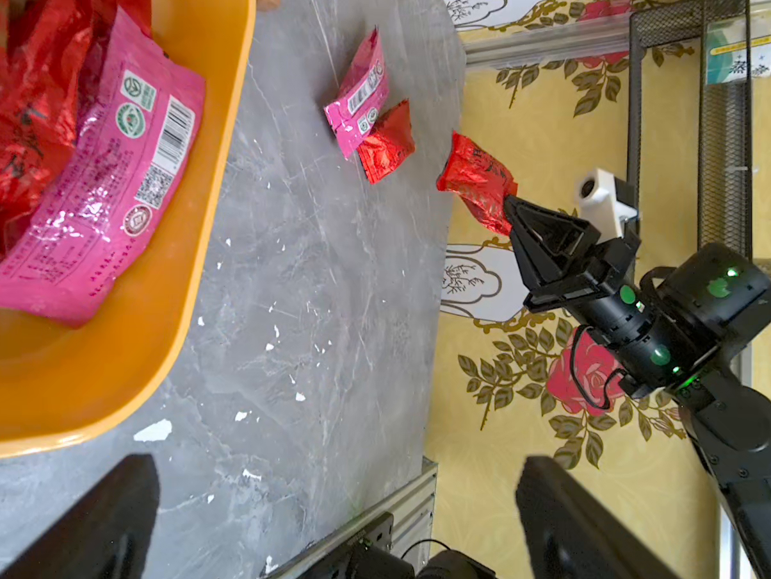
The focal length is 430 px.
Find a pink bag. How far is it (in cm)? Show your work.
Pixel: (107, 198)
Endpoints: (35, 314), (168, 60)
Size in the image = √((168 − 35)² + (314 − 60)²) = 287 px
Physical size ≈ 12.9 cm
Depth = focal length × physical size / size in the image = 430 × 12.9 / 287 = 19.3 cm
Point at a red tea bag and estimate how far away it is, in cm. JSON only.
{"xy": [385, 147], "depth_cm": 47.6}
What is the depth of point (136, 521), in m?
0.094
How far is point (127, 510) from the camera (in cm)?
8.9
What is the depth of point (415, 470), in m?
0.680
